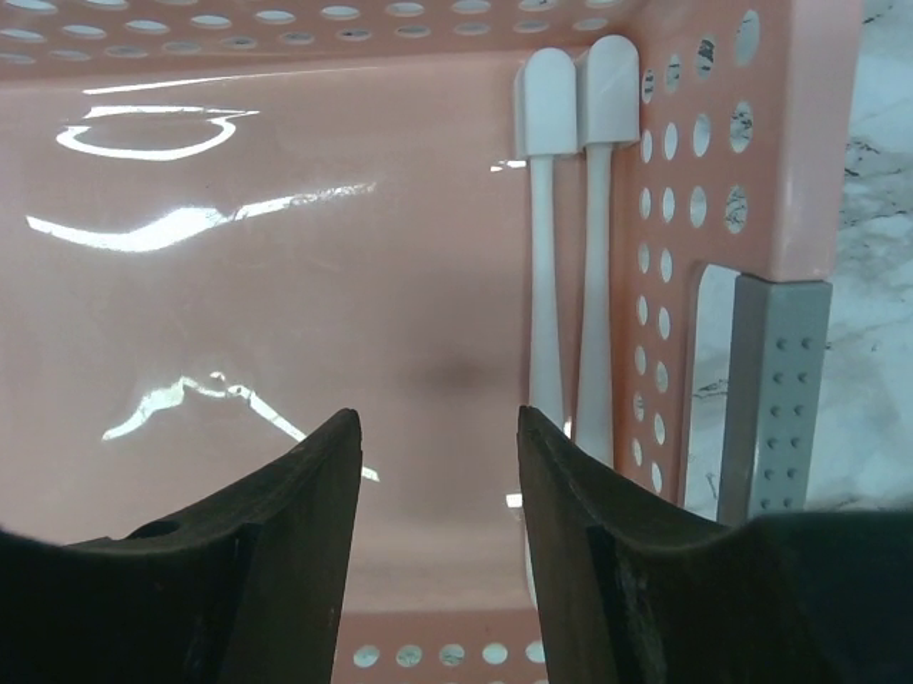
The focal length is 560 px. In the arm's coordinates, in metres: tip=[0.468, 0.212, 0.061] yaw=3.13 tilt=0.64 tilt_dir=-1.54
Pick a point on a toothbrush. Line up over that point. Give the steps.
Toothbrush: pixel (609, 64)
Going straight down, the gripper lands at: (447, 379)
Offset right in the picture: about 0.045 m
Offset up in the picture: about 0.090 m
Picture right, in the arm's axes = (cos(yaw), sin(yaw)) = (cos(3.13), sin(3.13)) = (-1.000, 0.012)
Picture up, in the arm's axes = (-sin(yaw), cos(yaw)) = (-0.012, -1.000)
Move = offset right * picture right + offset up * picture up = 0.045 * (-1.000, 0.012) + 0.090 * (-0.012, -1.000) = (-0.046, -0.089) m
Target = tip + move = (0.468, 0.212) + (-0.046, -0.089) = (0.422, 0.123) m
Distance to move = sqrt((-0.046)^2 + (-0.089)^2) = 0.100 m
Lined up already (within 0.02 m)? 0.100 >= 0.02, so no
